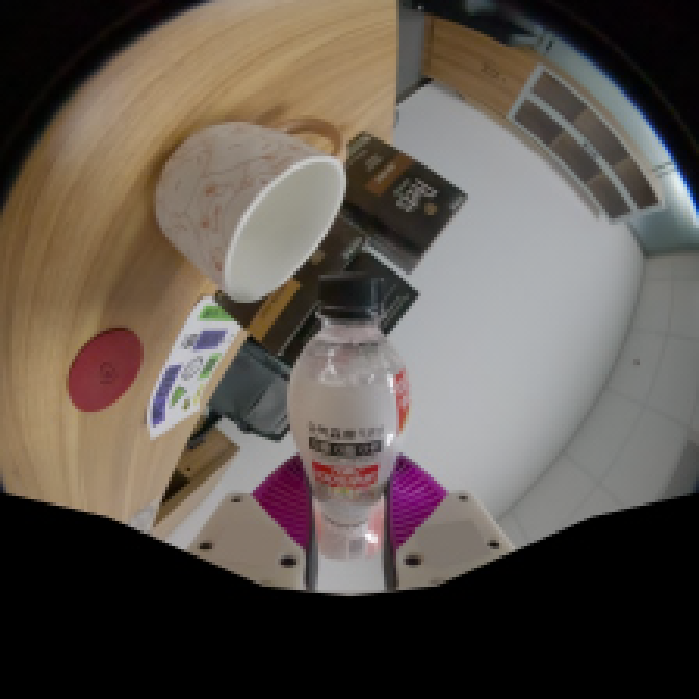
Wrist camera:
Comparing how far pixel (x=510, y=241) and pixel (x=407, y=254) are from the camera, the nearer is pixel (x=407, y=254).
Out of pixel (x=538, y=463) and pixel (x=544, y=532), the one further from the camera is pixel (x=538, y=463).
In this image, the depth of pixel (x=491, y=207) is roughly 4.4 feet.
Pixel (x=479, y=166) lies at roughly 4.3 feet from the camera.
